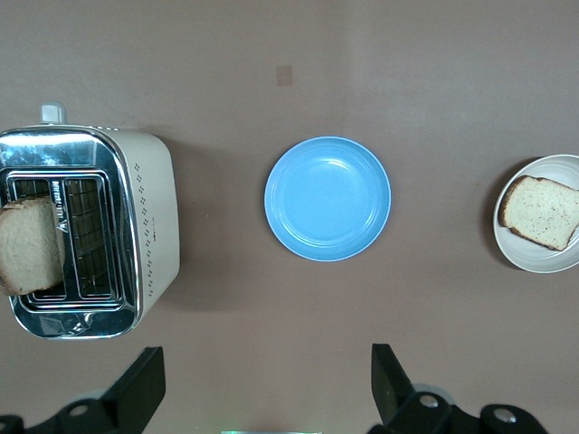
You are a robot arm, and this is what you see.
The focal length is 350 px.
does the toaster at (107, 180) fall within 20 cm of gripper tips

No.

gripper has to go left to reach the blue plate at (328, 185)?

No.

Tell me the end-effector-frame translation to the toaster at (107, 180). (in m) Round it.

The gripper should go 0.19 m left, 0.09 m up and 0.22 m forward.

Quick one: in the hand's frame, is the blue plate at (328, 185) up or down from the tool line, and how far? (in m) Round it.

The gripper should go 0.08 m up.

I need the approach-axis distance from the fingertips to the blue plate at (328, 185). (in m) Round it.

0.40 m ahead.

